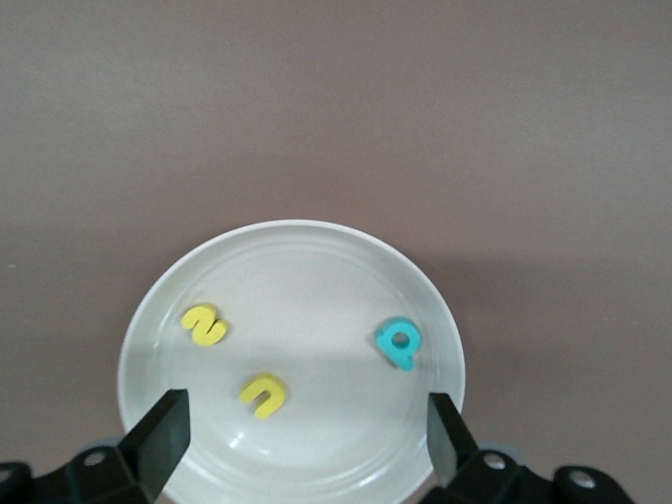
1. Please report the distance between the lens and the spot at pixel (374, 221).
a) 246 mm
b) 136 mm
a)
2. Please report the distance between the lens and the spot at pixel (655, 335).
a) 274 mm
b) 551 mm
a)
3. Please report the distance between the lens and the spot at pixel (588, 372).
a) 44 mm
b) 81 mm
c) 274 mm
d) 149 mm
c)
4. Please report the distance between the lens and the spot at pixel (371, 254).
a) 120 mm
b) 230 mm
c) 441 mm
b)
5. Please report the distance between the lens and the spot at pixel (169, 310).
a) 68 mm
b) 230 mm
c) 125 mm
b)
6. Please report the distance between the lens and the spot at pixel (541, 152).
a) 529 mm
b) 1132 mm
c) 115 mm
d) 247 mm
d)
